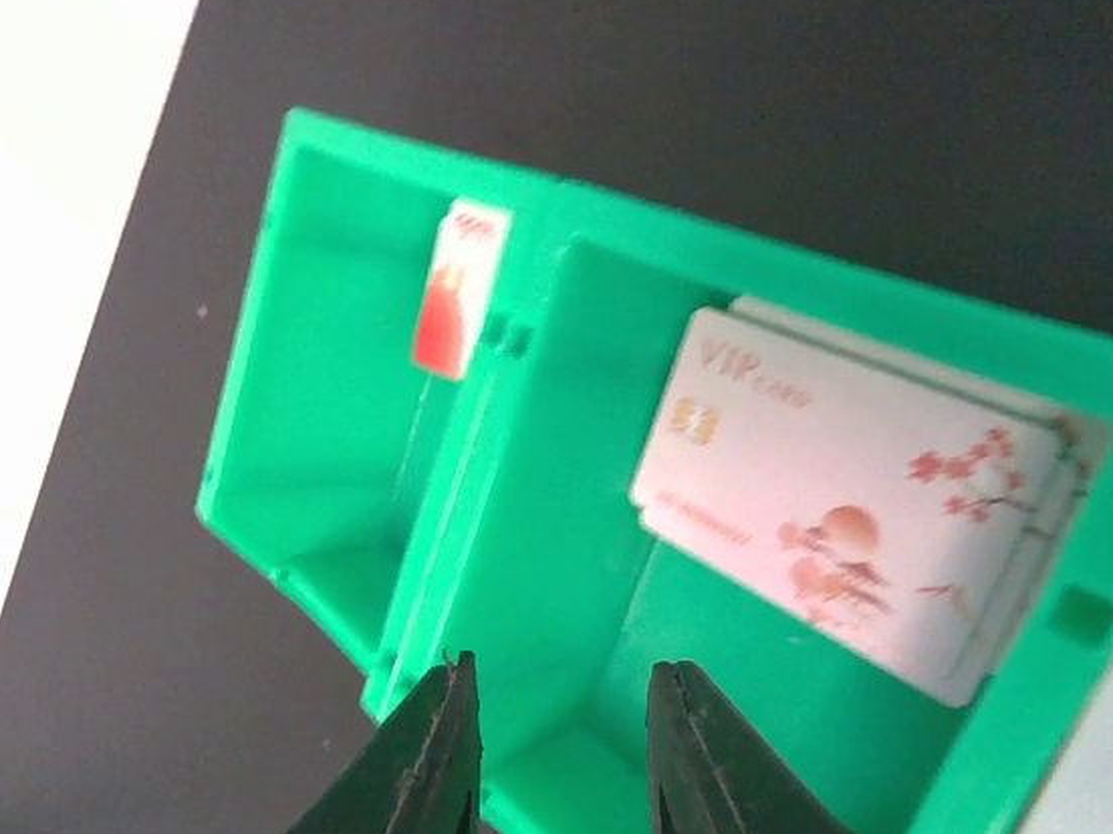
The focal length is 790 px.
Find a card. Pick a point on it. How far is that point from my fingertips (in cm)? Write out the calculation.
Where the fingertips would meet: pixel (563, 702), depth ≈ 9.6 cm
Card: pixel (863, 496), depth ≈ 17.0 cm
Forward = object depth − fingertip depth = 17.0 − 9.6 = 7.4 cm
Right of the fingertips ≈ 6.7 cm
Down from the fingertips ≈ -1.8 cm
Distance = √(forward² + right² + down²) = √(7.4² + 6.7² + (-1.8)²) = 10.1 cm
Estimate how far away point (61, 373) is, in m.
0.595
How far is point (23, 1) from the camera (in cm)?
43.0
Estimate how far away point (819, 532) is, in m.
0.177
